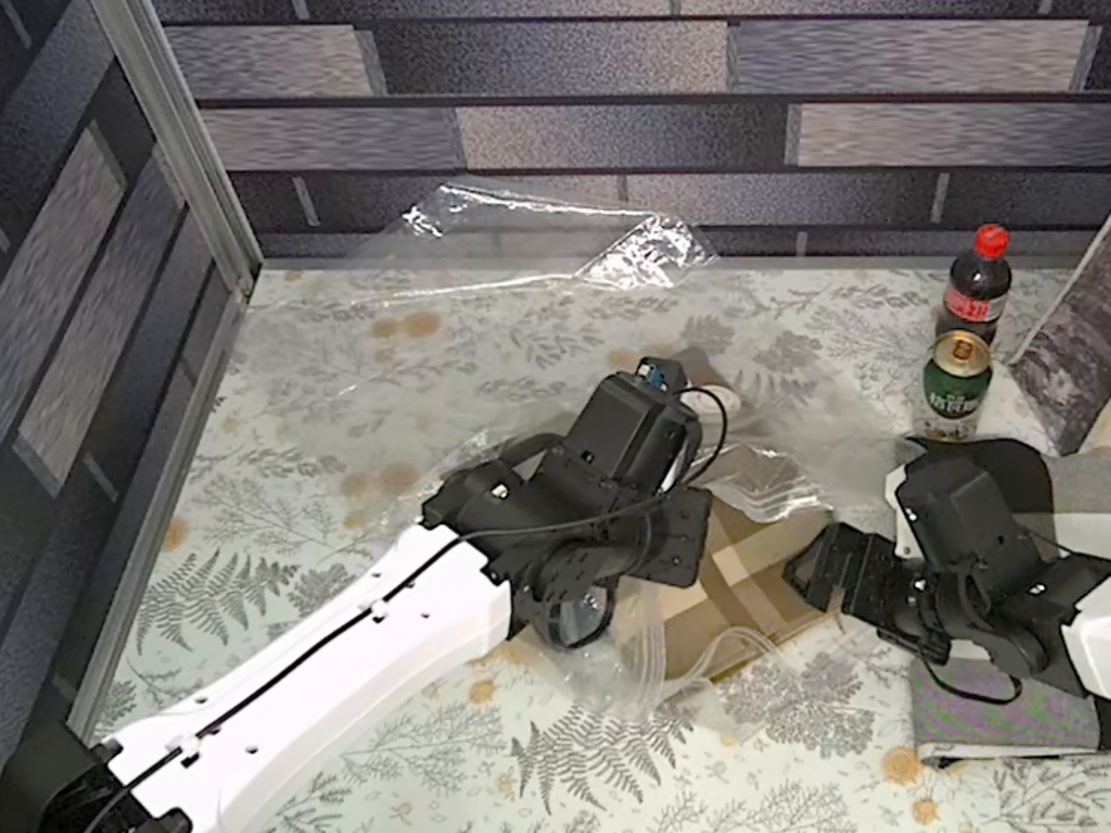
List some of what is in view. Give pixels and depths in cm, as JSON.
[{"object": "green drink can", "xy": [958, 376], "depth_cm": 99.2}, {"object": "dark soy sauce bottle", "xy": [977, 294], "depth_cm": 107.0}]
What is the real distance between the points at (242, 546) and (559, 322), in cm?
38.9
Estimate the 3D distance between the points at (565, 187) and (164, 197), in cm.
41.3
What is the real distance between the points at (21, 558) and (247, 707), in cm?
55.1
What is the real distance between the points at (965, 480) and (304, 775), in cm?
43.4
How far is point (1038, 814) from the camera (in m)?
0.853
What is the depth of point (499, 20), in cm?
103.8
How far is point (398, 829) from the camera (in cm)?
84.7
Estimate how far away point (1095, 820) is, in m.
0.851
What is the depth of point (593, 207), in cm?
119.2
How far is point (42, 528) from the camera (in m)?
0.912
